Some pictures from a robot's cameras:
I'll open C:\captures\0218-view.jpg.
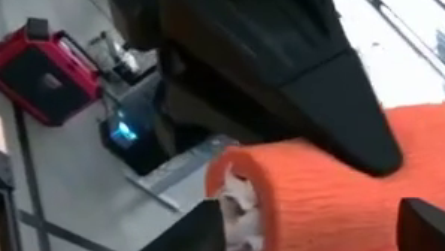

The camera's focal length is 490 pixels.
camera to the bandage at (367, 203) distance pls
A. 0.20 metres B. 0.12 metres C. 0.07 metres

B

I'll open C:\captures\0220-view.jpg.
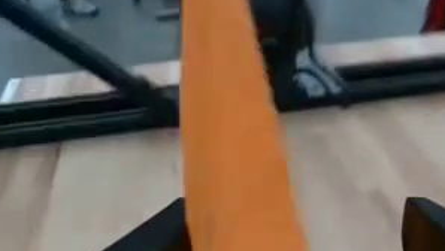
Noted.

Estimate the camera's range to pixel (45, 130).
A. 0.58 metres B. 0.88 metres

A

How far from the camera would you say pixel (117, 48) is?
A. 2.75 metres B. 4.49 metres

A

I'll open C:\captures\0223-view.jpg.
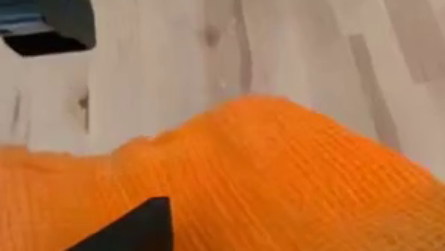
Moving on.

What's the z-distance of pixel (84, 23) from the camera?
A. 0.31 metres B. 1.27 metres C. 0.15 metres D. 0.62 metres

C

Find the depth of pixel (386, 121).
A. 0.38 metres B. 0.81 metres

A

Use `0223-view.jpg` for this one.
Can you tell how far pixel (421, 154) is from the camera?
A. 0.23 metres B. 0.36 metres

B

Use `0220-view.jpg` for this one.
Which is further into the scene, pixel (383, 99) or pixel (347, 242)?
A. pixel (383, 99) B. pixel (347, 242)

A

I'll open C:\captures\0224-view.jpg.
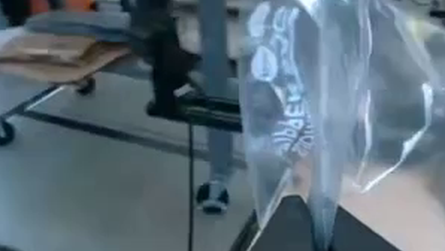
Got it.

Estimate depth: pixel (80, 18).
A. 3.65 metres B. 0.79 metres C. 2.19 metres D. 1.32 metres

C

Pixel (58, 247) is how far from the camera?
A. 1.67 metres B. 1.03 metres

A

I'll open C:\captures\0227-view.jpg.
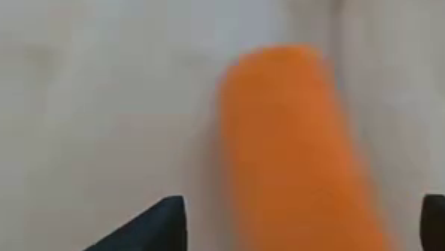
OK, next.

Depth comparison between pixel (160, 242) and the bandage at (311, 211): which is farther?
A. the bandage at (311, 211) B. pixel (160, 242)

A

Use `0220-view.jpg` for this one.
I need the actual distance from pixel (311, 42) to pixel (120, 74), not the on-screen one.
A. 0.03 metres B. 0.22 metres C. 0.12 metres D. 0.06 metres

B

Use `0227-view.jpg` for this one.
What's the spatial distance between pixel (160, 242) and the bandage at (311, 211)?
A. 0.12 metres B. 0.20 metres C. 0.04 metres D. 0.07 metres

D

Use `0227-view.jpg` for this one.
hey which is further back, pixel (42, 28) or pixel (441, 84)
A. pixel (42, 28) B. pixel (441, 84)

B

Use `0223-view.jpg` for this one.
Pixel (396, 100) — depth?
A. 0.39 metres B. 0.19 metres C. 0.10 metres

A

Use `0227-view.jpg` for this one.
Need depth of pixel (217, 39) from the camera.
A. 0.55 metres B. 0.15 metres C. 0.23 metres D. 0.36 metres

C

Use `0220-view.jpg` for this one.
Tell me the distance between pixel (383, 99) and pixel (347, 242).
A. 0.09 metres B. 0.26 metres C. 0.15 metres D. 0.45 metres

B

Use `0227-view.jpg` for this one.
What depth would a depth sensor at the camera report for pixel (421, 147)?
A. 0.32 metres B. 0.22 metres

B

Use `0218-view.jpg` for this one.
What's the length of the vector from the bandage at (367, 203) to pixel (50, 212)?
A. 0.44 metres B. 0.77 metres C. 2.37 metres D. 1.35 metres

C

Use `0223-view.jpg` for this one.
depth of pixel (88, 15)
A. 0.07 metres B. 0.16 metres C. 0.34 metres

B

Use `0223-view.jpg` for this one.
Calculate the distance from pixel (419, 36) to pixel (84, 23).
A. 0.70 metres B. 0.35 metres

B

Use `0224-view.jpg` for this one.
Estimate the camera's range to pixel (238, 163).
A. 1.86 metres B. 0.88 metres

A

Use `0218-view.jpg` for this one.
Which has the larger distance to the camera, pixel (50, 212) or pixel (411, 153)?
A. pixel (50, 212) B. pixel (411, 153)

A

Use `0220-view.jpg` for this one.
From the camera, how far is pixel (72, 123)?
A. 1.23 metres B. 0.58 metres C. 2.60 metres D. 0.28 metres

B

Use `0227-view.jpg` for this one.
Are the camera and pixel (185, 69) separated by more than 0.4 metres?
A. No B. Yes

A

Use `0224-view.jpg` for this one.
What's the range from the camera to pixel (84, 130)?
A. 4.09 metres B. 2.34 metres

B

